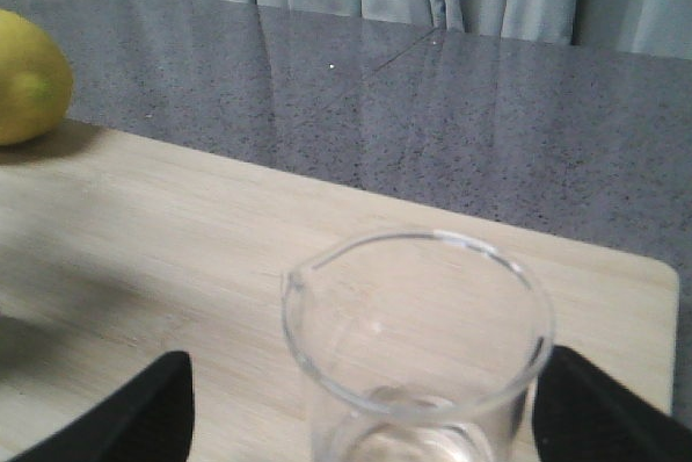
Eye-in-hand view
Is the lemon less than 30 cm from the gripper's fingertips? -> yes
